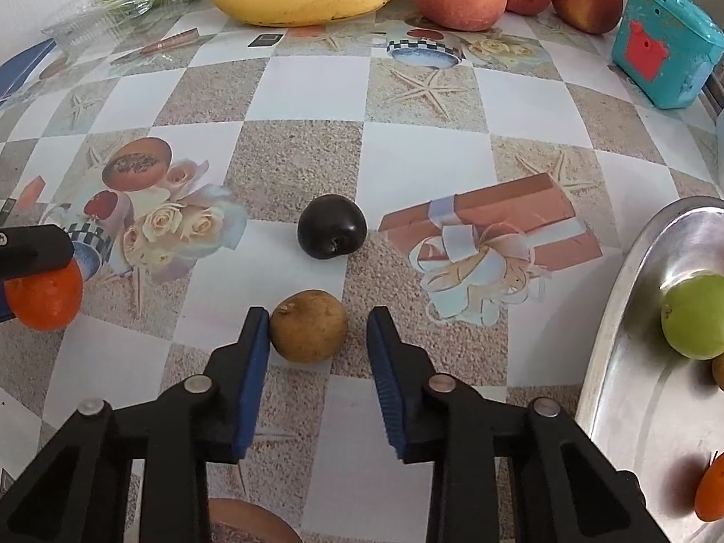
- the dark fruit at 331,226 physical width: 0.026 m
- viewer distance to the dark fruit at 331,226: 0.131 m
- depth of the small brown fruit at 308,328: 0.111 m
